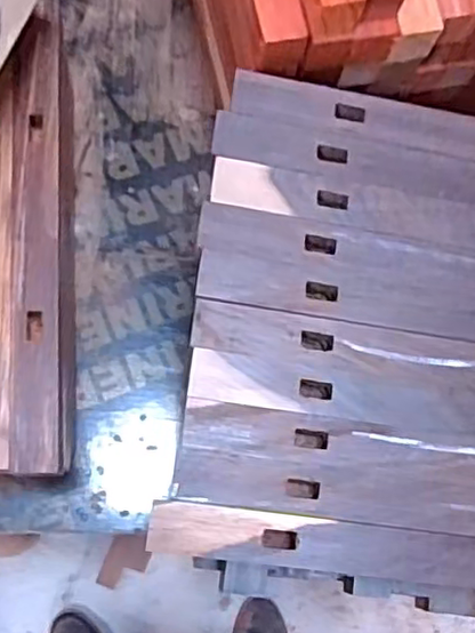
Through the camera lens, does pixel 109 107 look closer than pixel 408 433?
No

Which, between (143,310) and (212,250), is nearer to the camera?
(212,250)

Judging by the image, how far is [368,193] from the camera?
1.505 ft

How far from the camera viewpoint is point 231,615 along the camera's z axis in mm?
1220

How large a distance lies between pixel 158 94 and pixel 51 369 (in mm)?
328

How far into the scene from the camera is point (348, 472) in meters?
0.408

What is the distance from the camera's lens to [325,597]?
124.2cm

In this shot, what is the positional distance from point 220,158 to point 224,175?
11 millimetres

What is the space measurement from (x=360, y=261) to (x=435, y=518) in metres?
0.163

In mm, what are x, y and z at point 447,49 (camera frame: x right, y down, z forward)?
(151, -187, 540)

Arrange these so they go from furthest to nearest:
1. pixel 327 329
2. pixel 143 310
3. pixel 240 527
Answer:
pixel 143 310 → pixel 327 329 → pixel 240 527

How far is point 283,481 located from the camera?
40.2cm

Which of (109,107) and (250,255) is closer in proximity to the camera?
(250,255)

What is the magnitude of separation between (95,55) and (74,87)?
1.48 inches

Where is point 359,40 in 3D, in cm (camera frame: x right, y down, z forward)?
(8.0, -17.7, 49.5)

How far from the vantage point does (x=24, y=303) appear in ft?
1.550

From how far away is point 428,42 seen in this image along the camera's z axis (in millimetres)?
507

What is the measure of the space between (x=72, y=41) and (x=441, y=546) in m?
0.546

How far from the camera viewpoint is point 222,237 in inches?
17.30

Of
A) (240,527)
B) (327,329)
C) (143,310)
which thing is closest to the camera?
(240,527)

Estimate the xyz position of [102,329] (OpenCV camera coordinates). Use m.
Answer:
(-0.117, 0.014, 0.626)

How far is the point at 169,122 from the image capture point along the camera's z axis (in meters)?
0.682
